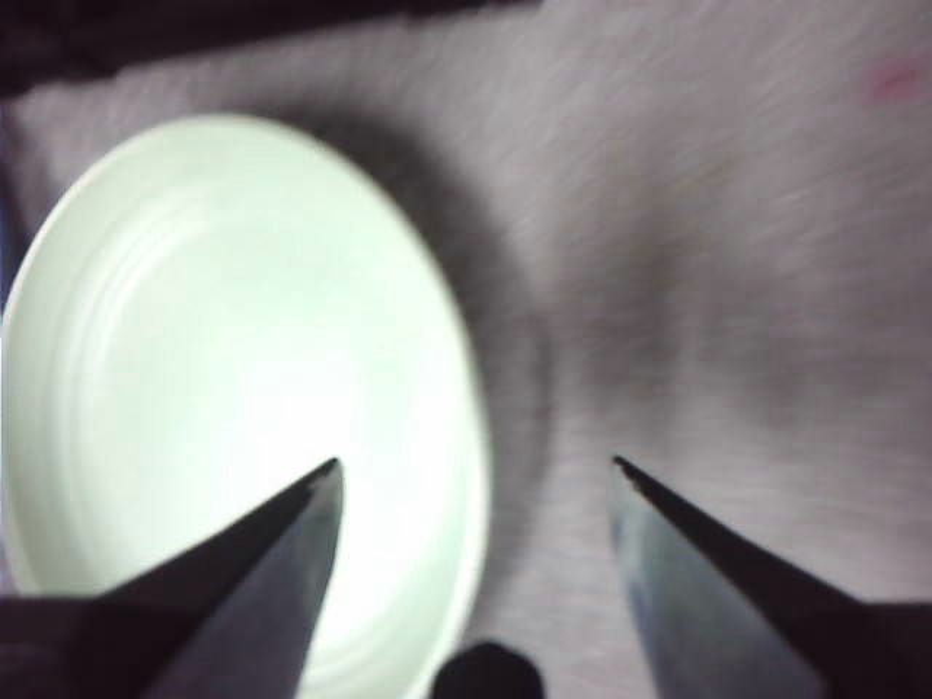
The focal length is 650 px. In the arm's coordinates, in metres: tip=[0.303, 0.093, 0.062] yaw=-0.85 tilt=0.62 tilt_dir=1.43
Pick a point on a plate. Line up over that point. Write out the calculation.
Plate: at (230, 319)
Spot straight below the gripper: (562, 455)
Gap right in the image ≈ -0.126 m
Gap up in the image ≈ 0.044 m
Image right, in the arm's axes = (cos(yaw), sin(yaw)) = (cos(-0.85), sin(-0.85)) = (0.660, -0.751)
Image up, in the arm's axes = (-sin(yaw), cos(yaw)) = (0.751, 0.660)
Move = gap right × image right + gap up × image up = -0.126 × (0.660, -0.751) + 0.044 × (0.751, 0.660) = (-0.050, 0.124) m
Goal = tip + move = (0.303, 0.093) + (-0.050, 0.124) = (0.253, 0.217) m
Distance to move = √((-0.050)² + 0.124²) = 0.134 m
Lined up already (within 0.02 m)? 0.134 ≥ 0.02, so no
